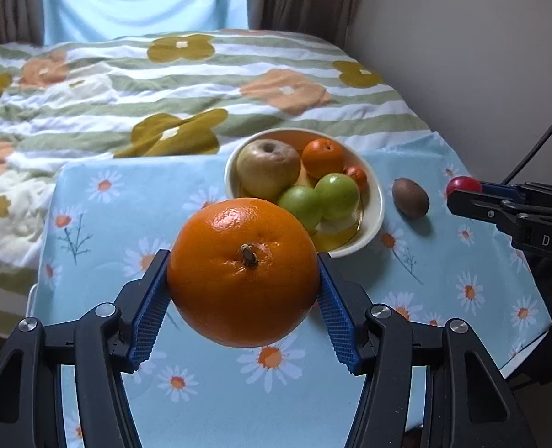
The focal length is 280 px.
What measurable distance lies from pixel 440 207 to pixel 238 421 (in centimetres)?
40.6

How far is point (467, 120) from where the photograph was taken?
2.628 ft

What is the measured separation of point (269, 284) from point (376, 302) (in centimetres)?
25.3

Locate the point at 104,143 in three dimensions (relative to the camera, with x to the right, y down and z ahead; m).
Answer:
(-0.428, -0.191, 0.588)

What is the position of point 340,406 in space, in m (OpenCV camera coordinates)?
(0.068, 0.181, 0.230)

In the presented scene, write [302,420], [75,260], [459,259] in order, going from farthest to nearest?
[459,259], [75,260], [302,420]

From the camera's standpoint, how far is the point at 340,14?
3.836ft

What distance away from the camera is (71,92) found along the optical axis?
656 millimetres

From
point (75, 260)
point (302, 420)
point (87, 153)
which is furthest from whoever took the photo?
point (87, 153)

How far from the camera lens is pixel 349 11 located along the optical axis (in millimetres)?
1138

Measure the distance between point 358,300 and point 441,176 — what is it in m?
0.466

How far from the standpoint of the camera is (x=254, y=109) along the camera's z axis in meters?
0.709

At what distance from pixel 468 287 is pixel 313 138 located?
318mm

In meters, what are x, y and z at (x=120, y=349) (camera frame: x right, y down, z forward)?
(-0.040, 0.036, 0.063)

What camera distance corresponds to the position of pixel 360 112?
80.7cm

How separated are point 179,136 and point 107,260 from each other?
0.422 metres

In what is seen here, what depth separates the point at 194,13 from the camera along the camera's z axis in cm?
112.3

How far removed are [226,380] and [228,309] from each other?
0.624ft

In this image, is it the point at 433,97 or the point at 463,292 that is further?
the point at 433,97

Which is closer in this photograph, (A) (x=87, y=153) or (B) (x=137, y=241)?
(B) (x=137, y=241)

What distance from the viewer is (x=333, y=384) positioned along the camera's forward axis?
0.795 ft

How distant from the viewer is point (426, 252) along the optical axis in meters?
0.349
